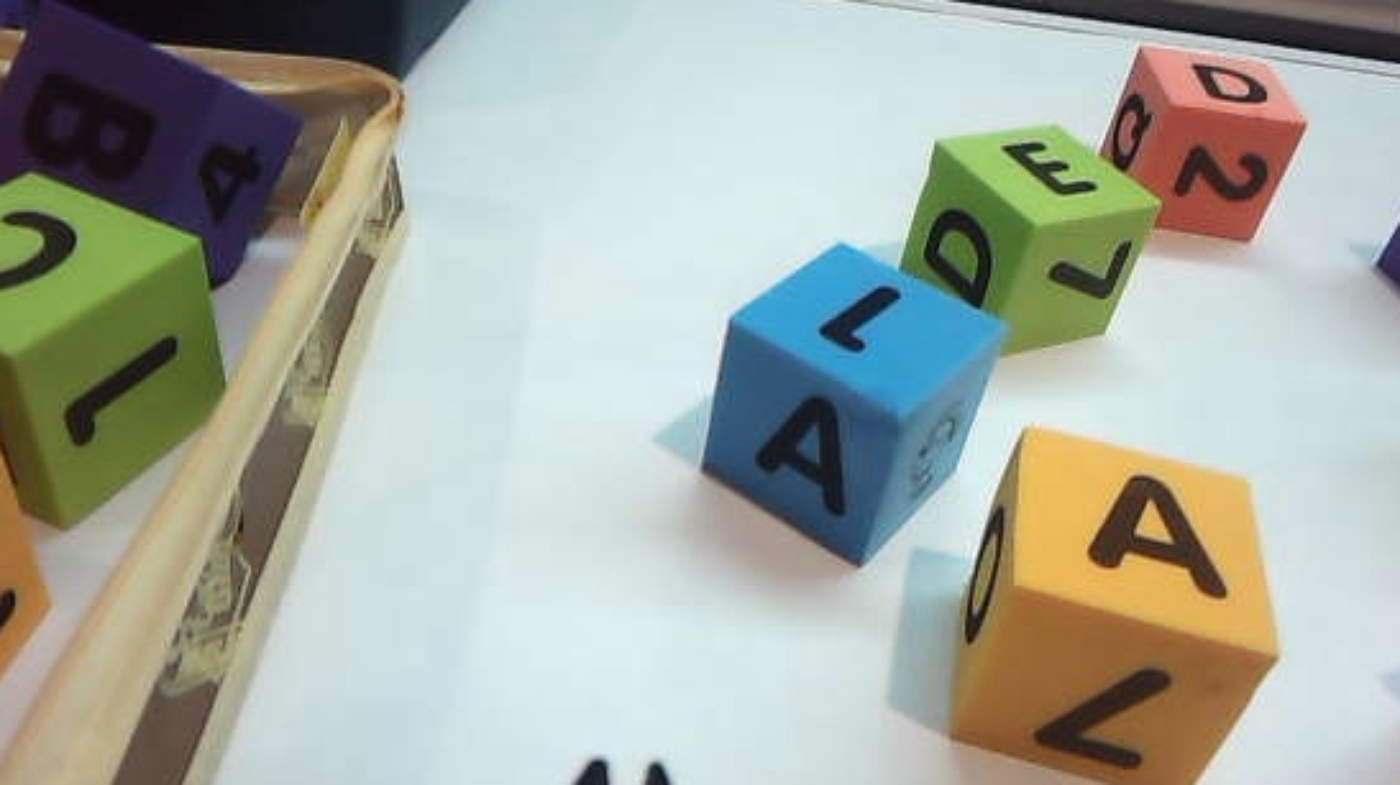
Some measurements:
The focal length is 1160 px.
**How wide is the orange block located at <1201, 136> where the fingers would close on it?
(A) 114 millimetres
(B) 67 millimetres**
B

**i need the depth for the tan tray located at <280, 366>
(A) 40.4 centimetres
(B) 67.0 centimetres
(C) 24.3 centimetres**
C

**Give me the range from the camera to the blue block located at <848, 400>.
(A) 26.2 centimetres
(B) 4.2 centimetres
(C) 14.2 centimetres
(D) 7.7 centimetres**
A

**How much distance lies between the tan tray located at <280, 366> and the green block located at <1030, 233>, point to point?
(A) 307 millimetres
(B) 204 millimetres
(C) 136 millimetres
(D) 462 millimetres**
B

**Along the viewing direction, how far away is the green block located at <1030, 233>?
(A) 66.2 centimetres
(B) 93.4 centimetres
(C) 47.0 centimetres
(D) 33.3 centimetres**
D

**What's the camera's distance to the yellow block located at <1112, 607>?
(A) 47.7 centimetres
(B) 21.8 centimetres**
B

